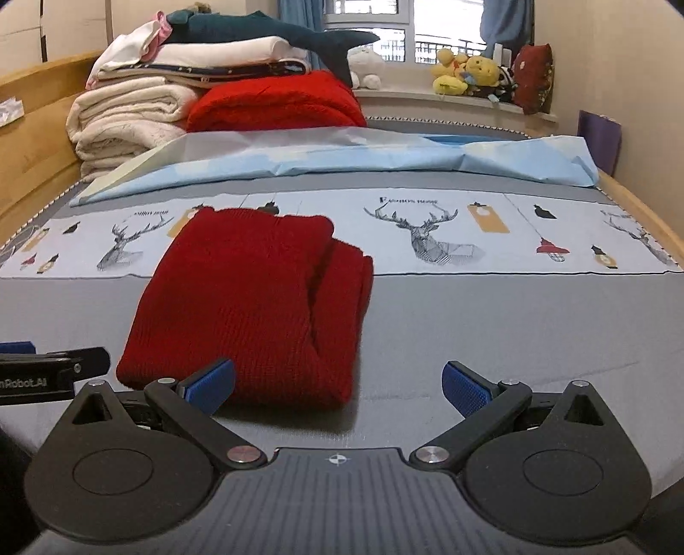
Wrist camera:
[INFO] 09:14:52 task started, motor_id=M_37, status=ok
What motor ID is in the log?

The motor ID in the log is M_37.

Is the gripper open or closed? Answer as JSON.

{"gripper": "open"}

How far back from the lens is the light blue folded cover at <342, 157>? Roughly is fine.

82 cm

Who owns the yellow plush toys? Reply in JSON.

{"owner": null, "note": "can't tell from the photo"}

Hey, which is nearer the camera, pixel <583, 299> or the bright red blanket at <273, 102>?

pixel <583, 299>

By what amount is pixel <410, 152> deeper than pixel <535, 302>? Roughly is fine.

44 cm

Pixel <586, 221> or pixel <265, 217>: which one is nearer the camera?

pixel <265, 217>

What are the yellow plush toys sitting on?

The ledge by the window

